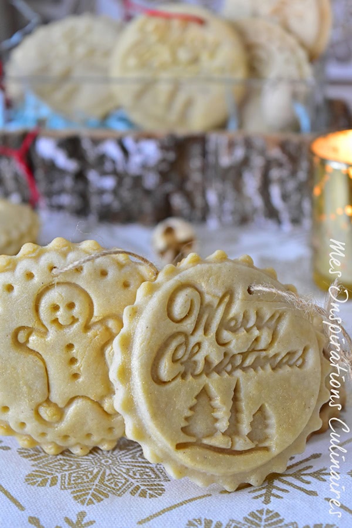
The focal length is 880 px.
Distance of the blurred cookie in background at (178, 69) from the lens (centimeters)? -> 50 centimeters
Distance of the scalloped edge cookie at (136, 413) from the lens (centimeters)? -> 26 centimeters
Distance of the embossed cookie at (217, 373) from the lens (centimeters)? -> 27 centimeters
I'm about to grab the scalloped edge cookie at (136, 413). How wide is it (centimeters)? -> 7 centimeters
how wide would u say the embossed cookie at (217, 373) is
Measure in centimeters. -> 7 centimeters
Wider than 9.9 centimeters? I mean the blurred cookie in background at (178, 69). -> no
